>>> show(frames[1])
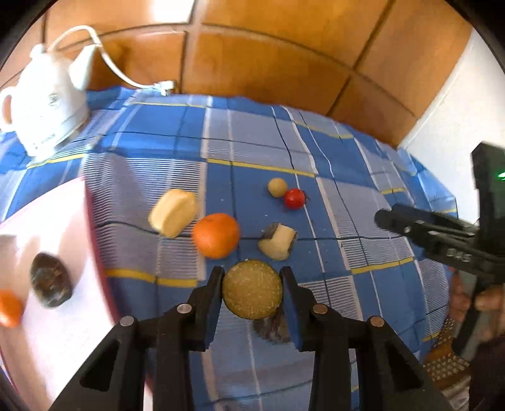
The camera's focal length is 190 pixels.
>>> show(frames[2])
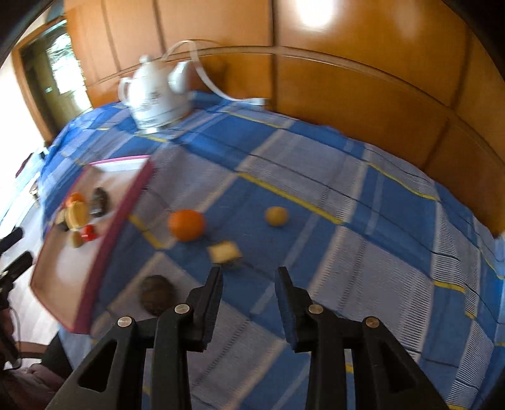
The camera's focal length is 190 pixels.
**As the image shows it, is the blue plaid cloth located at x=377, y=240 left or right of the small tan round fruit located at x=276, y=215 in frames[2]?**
Right.

